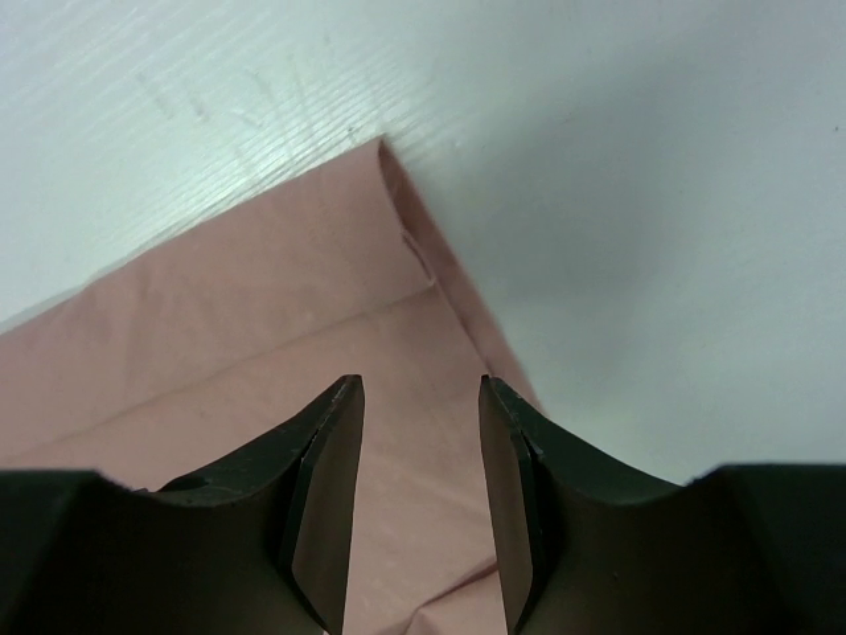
Is the cloth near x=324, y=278 less than 3 cm away from the gripper tips or not?
nope

